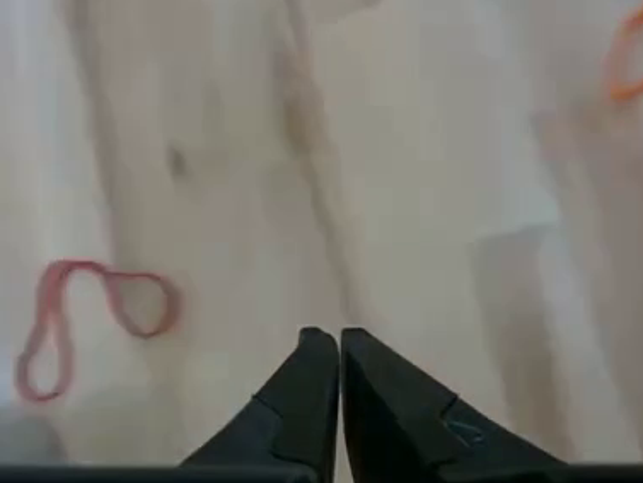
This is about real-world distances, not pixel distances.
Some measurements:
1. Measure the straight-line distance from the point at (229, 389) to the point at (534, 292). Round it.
15 cm.
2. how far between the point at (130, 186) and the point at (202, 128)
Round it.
5 cm.
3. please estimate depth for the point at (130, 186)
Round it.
30 cm.
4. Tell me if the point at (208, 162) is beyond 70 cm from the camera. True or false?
False.
